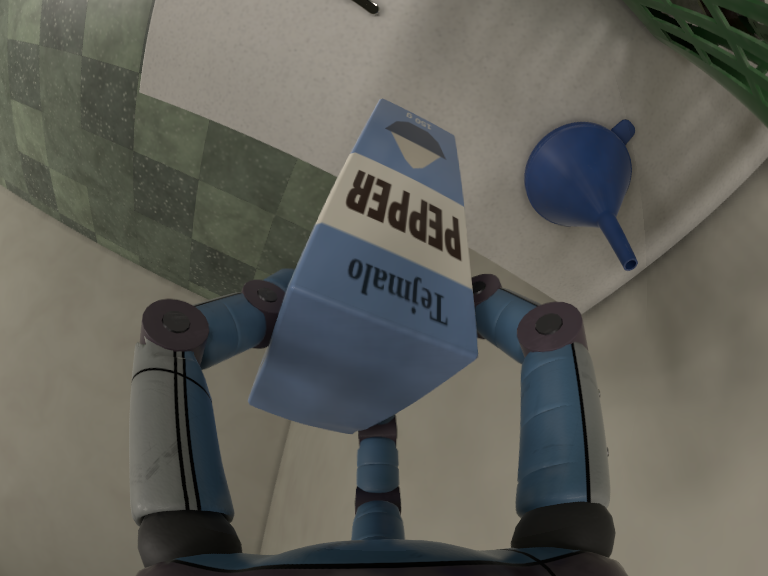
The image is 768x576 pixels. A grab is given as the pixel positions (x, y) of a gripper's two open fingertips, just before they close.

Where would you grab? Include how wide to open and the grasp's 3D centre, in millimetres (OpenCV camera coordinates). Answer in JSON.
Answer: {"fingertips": [[583, 240], [640, 212]], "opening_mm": 51, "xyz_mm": [168, -45, 205]}

